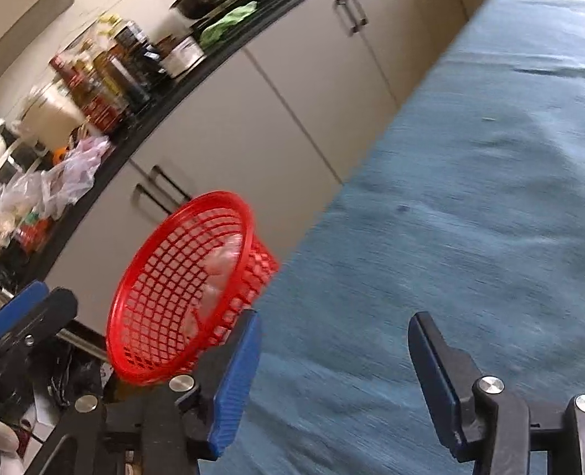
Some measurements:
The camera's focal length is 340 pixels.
- Find the distance between the basket and the camera.
- It's 408 mm away.
- How far away from the viewer does point column 550, row 439 sit?
- About 55 mm.
- Estimate the camera's range to point column 217, row 171.
- The camera is 830 mm from point column 217, row 171.
- At what distance from the camera does the tablecloth @ column 534, row 208 appear?
- The tablecloth @ column 534, row 208 sits about 150 mm away.
